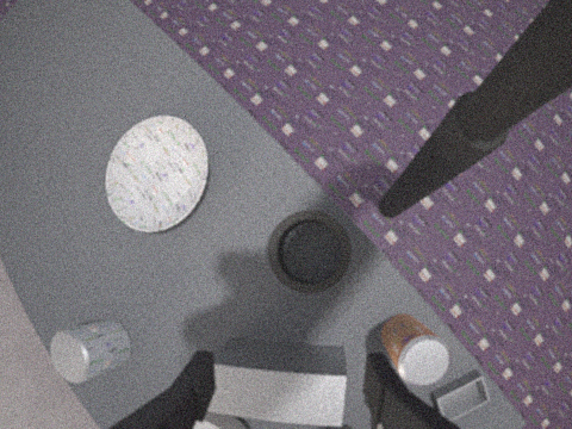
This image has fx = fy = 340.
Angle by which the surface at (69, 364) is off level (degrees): 0
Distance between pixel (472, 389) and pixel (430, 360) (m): 0.191
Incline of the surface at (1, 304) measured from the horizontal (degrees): 90
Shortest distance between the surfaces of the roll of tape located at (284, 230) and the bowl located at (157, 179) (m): 0.104
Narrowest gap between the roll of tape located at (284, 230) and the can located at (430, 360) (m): 0.084
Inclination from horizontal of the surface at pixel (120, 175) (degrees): 46
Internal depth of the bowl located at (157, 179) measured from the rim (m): 0.039
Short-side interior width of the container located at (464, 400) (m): 0.036
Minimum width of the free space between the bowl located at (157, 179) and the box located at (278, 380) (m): 0.163
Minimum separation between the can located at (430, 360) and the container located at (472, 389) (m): 0.073
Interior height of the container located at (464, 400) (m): 0.026
